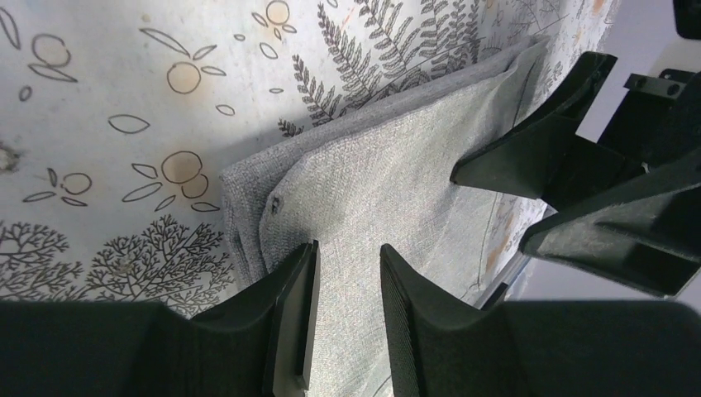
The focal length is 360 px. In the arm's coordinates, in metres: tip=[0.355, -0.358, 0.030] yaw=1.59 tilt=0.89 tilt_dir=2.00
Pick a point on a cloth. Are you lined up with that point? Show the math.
Cloth: pixel (364, 193)
Spot straight below the gripper: (328, 236)
Gap right in the image ~ 0.021 m
Gap up in the image ~ 0.014 m
Image right, in the arm's axes = (cos(yaw), sin(yaw)) = (cos(1.59), sin(1.59)) = (-0.019, 1.000)
Image up, in the arm's axes = (-sin(yaw), cos(yaw)) = (-1.000, -0.019)
Move = gap right * image right + gap up * image up = 0.021 * (-0.019, 1.000) + 0.014 * (-1.000, -0.019) = (-0.014, 0.021) m
Goal = tip + move = (0.355, -0.358) + (-0.014, 0.021) = (0.341, -0.337) m
Length of the move = sqrt((-0.014)**2 + 0.021**2) = 0.025 m
Lined up (within 0.02 m)? 0.025 >= 0.02, so no
